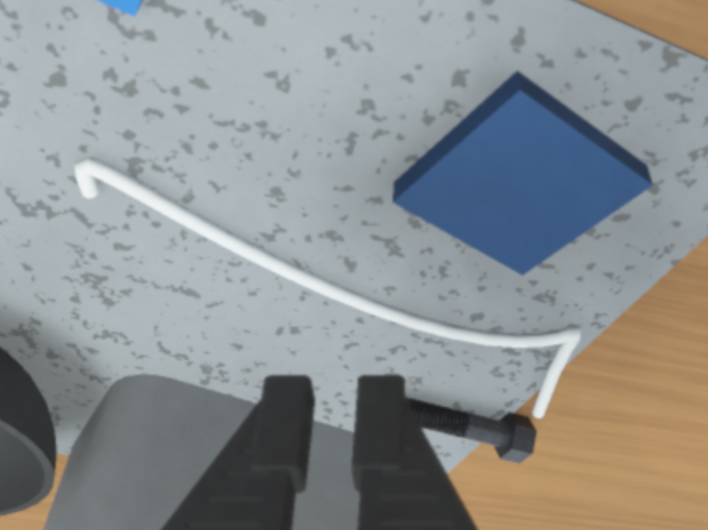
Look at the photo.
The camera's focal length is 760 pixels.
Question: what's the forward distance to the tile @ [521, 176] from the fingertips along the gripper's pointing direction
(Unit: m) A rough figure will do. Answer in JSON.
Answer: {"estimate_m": 0.07}

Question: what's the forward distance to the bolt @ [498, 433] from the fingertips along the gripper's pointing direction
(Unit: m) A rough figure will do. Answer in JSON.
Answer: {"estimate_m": 0.07}

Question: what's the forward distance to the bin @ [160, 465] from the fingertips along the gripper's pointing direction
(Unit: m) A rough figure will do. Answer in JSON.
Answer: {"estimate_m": 0.05}

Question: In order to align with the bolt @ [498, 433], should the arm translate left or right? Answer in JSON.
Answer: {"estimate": "right"}

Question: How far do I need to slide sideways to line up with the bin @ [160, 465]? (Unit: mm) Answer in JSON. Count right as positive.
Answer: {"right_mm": -75}

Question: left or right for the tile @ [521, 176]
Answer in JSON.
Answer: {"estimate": "right"}

